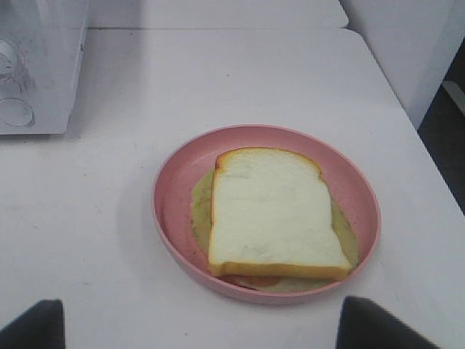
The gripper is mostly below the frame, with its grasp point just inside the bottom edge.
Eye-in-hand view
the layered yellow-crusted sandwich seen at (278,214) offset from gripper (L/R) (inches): right 2.8
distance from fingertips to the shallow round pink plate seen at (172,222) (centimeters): 32.5
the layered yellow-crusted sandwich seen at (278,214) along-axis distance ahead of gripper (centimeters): 26.8
